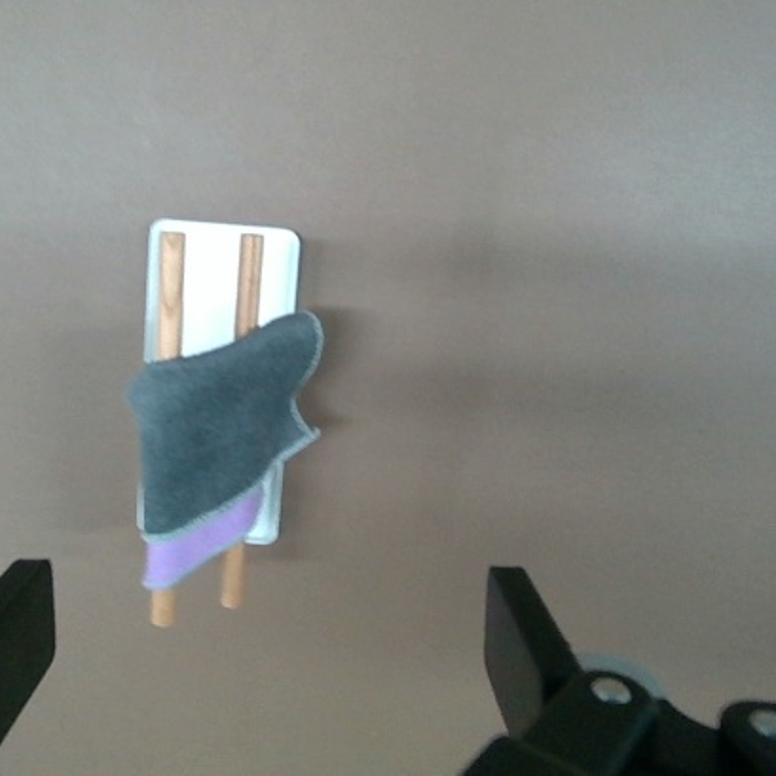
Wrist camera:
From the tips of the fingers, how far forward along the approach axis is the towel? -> That'd be 10.6 in.
